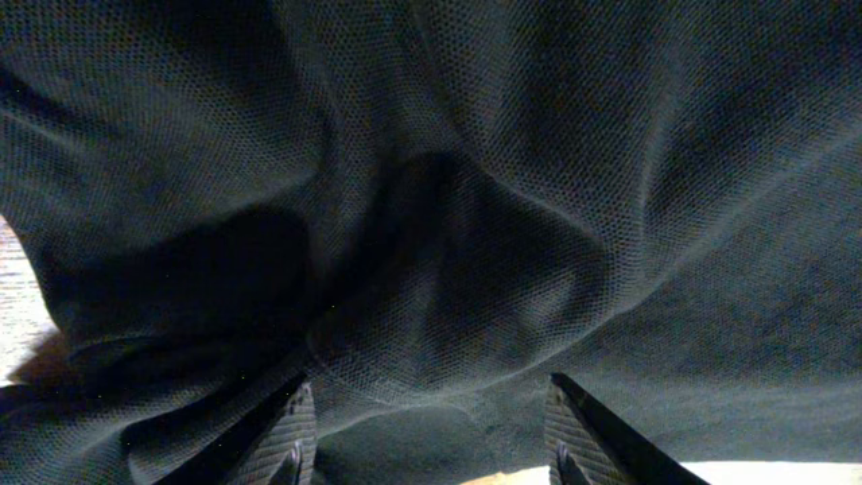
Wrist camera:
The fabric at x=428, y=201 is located 4.5 centimeters from the end effector's fingertips.
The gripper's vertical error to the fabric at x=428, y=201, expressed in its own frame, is 3.6 centimeters up.
